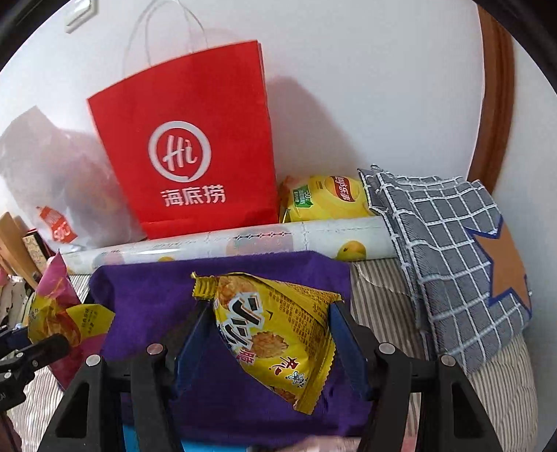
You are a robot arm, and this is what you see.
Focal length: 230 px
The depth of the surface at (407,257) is 24.6 cm.
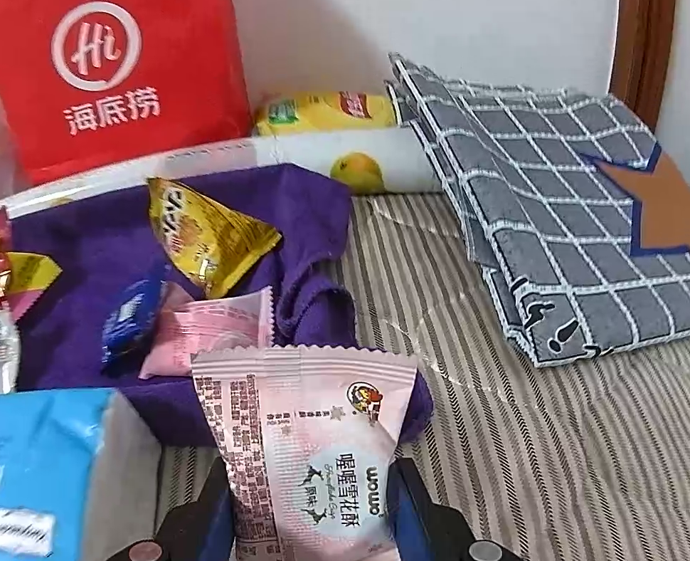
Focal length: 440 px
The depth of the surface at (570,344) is 20.7 cm.
